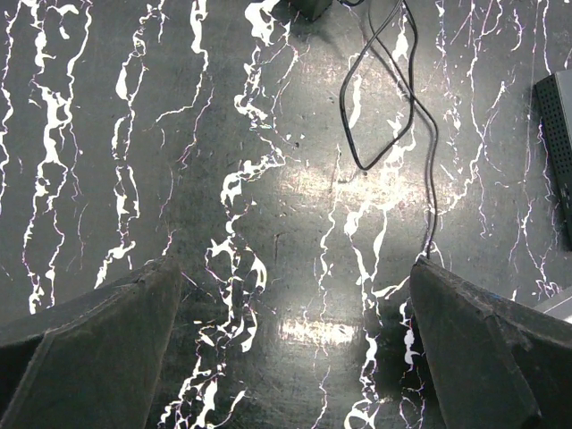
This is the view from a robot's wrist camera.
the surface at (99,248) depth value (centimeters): 32
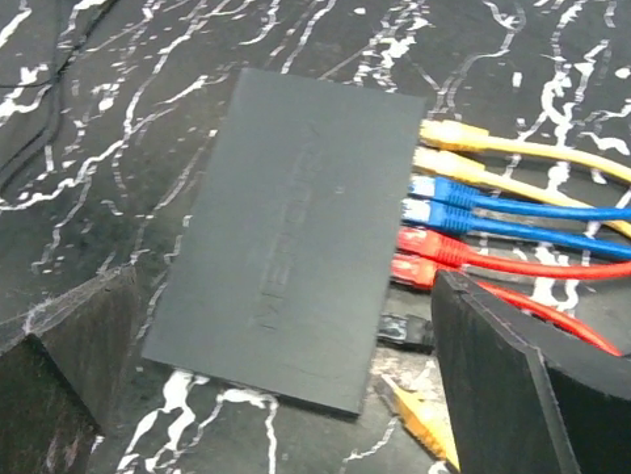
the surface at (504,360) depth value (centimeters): 10
